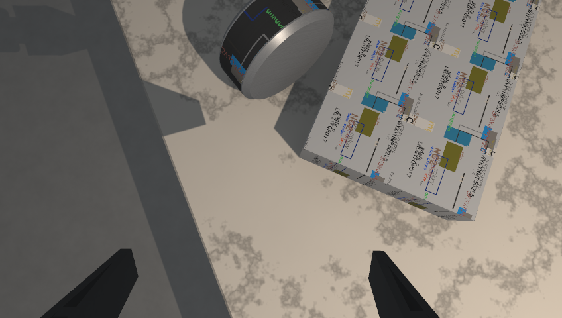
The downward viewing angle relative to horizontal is 79 degrees.
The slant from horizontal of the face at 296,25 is 46 degrees.
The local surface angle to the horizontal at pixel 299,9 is 14 degrees.
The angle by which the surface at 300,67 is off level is 90 degrees.
